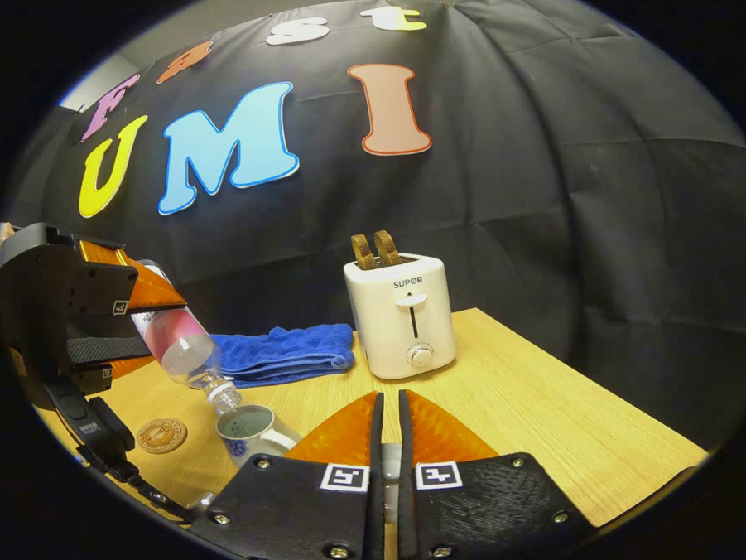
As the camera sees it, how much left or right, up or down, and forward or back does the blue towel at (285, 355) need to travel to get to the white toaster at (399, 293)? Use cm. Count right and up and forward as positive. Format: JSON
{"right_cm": 17.5, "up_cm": 11.7, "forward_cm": -7.6}
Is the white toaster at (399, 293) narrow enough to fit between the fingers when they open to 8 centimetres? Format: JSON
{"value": false}
